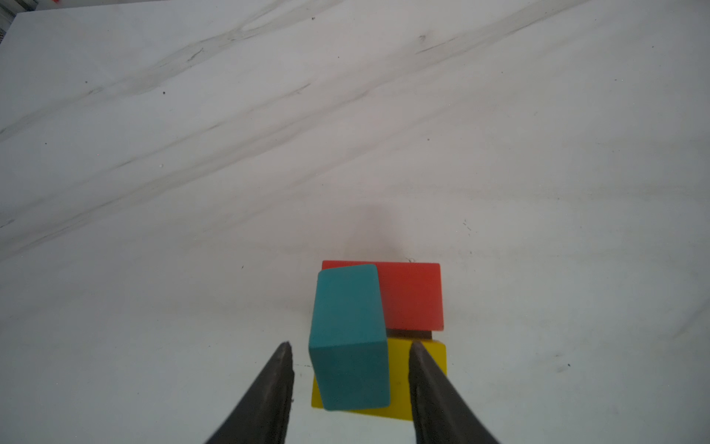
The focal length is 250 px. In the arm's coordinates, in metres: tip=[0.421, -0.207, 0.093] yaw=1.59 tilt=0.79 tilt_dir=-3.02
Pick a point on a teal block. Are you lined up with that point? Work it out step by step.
Teal block: at (347, 308)
Where the gripper would land, going straight down: (350, 358)
Error right in the picture ≈ -0.002 m
Error up in the picture ≈ 0.018 m
Picture right, in the arm's axes = (cos(yaw), sin(yaw)) = (cos(1.59), sin(1.59)) = (-0.019, 1.000)
Picture up, in the arm's axes = (-sin(yaw), cos(yaw)) = (-1.000, -0.019)
Move = error right × picture right + error up × picture up = -0.002 × (-0.019, 1.000) + 0.018 × (-1.000, -0.019) = (-0.018, -0.002) m
Goal = tip + move = (0.421, -0.207) + (-0.018, -0.002) = (0.403, -0.209) m
Length of the move = √((-0.018)² + (-0.002)²) = 0.018 m
Lined up (within 0.02 m)? 0.018 < 0.02, so yes
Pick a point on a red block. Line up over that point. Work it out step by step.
Red block: at (412, 296)
Where the gripper would land, going straight down: (350, 358)
Error right in the picture ≈ 0.029 m
Error up in the picture ≈ 0.022 m
Picture right, in the arm's axes = (cos(yaw), sin(yaw)) = (cos(1.59), sin(1.59)) = (-0.019, 1.000)
Picture up, in the arm's axes = (-sin(yaw), cos(yaw)) = (-1.000, -0.019)
Move = error right × picture right + error up × picture up = 0.029 × (-0.019, 1.000) + 0.022 × (-1.000, -0.019) = (-0.023, 0.029) m
Goal = tip + move = (0.421, -0.207) + (-0.023, 0.029) = (0.398, -0.178) m
Length of the move = √((-0.023)² + 0.029²) = 0.037 m
Already lined up (within 0.02 m)? 0.037 ≥ 0.02, so no
